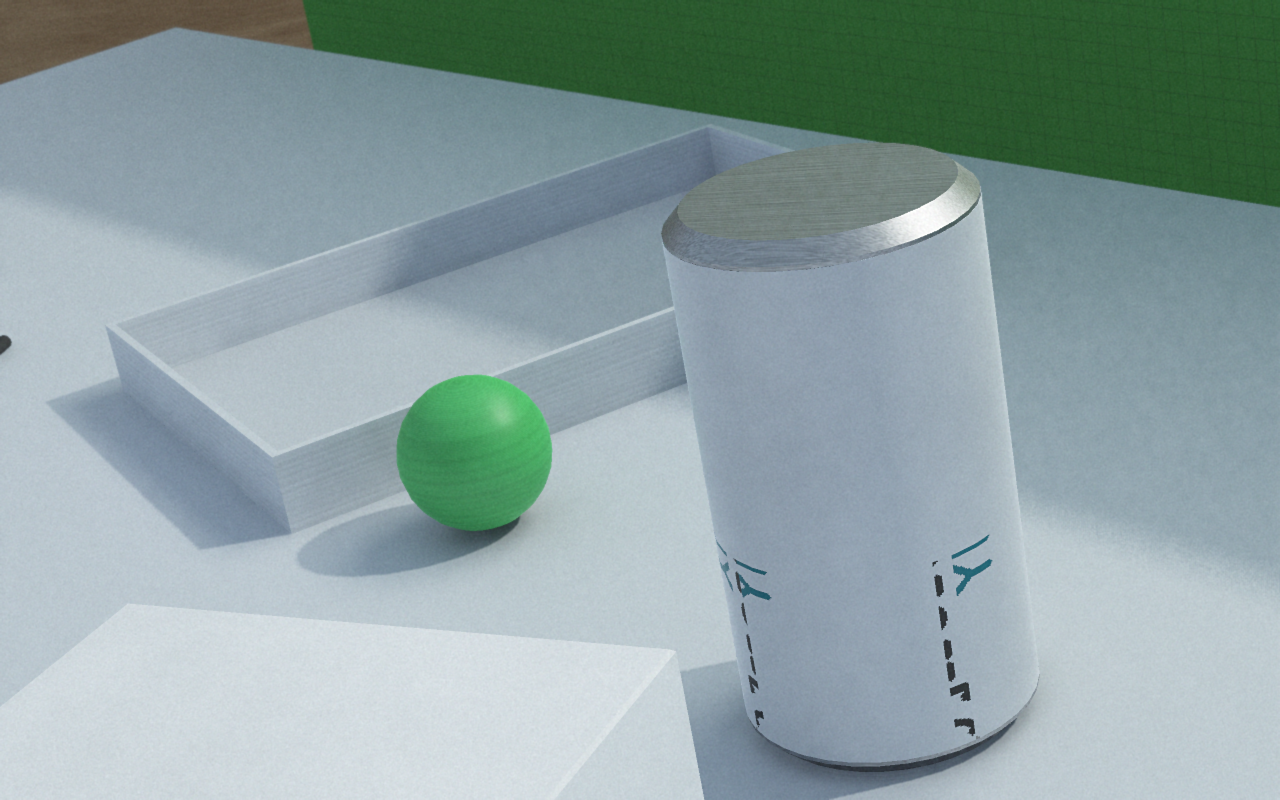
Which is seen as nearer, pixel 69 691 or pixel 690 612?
pixel 69 691

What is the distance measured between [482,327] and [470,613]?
0.20m

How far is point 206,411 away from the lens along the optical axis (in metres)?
0.70

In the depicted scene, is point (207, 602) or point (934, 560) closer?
point (934, 560)

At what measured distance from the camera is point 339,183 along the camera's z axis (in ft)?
3.23

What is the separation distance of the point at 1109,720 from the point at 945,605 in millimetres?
51

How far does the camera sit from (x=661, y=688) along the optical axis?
405 millimetres

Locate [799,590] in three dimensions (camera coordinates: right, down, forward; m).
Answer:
(0.033, 0.039, 0.481)

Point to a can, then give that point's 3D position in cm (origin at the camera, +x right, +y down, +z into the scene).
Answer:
(857, 451), at (4.3, 1.0, 46.4)

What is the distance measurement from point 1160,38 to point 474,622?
1.430ft

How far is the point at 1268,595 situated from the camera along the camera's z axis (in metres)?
0.54

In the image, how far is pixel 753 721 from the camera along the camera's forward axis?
514mm

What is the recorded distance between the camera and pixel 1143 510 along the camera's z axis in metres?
0.59

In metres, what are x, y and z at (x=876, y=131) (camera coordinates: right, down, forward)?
(0.106, -0.120, 1.045)

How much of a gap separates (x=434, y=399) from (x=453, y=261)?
22.1 centimetres

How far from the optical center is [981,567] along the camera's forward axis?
48.3cm

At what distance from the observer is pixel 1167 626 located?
534 mm

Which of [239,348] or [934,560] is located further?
[239,348]
